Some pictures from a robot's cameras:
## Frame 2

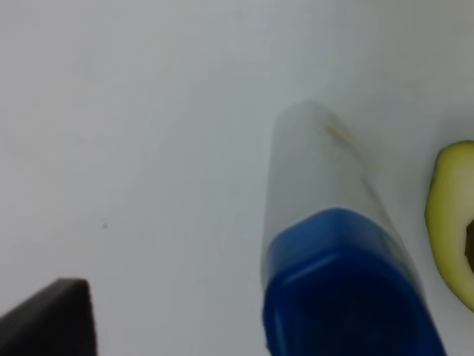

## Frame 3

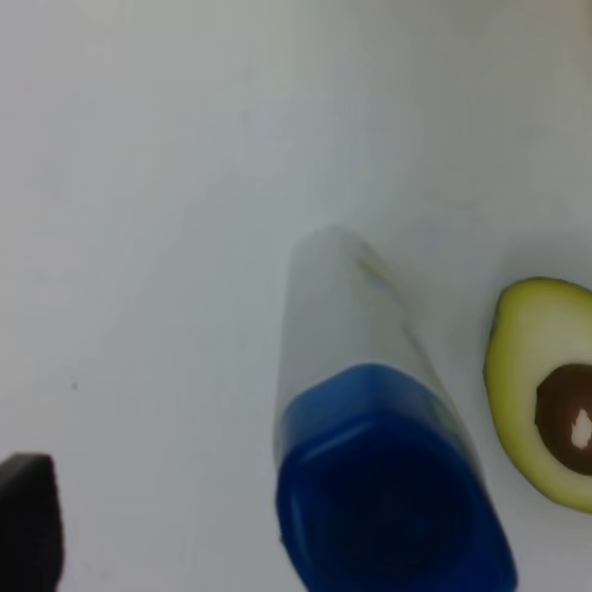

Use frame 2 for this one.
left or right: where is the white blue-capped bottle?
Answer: Right
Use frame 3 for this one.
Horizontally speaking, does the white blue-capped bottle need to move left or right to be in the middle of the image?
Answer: Left
